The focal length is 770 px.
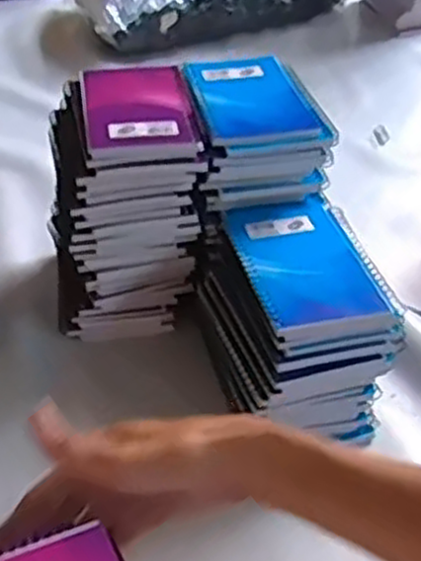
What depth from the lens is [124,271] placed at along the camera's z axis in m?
0.610

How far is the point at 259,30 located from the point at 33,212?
53.1 centimetres

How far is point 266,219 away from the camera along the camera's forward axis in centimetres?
60.1

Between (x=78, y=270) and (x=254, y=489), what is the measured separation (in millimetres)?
261

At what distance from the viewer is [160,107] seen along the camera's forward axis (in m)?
0.590

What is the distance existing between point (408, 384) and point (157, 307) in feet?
0.693

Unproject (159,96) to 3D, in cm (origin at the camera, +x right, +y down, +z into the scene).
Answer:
(-4.1, -14.3, 60.4)

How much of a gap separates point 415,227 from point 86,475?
0.497 metres

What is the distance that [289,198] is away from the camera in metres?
0.603

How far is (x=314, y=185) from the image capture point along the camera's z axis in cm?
60.5

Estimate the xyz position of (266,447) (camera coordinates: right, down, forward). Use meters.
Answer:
(0.029, 0.087, 0.399)

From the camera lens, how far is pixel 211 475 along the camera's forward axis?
1.329 feet

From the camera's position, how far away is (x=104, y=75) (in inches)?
24.97

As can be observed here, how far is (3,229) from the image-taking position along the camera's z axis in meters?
0.744

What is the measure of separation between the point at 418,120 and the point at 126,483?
0.685 metres

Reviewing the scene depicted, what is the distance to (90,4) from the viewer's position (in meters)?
1.125

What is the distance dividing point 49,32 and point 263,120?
721 millimetres

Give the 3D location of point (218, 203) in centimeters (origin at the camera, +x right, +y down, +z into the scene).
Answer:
(0.6, -5.9, 60.4)
